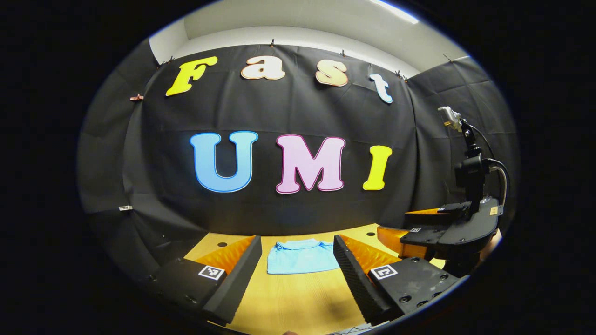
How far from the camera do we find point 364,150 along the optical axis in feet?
2.48

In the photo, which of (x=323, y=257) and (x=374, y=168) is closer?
(x=323, y=257)

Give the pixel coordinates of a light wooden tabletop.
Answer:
(298, 298)

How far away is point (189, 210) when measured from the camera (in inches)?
24.08

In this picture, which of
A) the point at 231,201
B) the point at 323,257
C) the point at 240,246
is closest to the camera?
the point at 240,246

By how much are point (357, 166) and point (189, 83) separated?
1.14m

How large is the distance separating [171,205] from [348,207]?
98.9 cm

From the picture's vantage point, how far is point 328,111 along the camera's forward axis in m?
0.71

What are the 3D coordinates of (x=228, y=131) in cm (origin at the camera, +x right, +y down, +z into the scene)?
(-31.3, -20.5, 61.9)

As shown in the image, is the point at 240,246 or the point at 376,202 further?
the point at 376,202

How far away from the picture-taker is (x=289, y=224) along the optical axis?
729mm

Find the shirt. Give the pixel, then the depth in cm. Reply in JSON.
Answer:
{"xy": [301, 256], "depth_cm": 55.3}

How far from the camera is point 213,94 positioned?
1.938 ft

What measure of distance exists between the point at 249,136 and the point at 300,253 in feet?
2.15

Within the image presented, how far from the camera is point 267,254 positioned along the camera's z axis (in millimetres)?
571

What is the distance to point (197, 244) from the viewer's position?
55.4cm

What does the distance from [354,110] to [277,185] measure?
63.1 cm

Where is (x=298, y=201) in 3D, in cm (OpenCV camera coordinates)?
(0.9, 17.3, 71.6)

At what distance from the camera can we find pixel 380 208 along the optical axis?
31.22 inches
